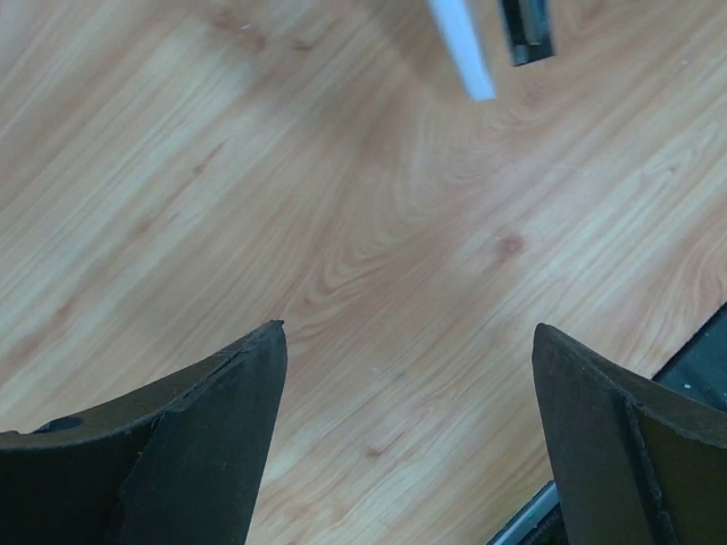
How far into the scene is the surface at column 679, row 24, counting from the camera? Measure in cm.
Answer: 24.2 cm
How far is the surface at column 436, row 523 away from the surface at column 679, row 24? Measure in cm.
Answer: 30.0 cm
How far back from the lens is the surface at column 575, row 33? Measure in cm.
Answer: 24.1 cm
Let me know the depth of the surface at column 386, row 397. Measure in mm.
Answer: 259 mm
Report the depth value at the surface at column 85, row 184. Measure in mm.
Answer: 241 mm
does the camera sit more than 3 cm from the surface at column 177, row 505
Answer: Yes
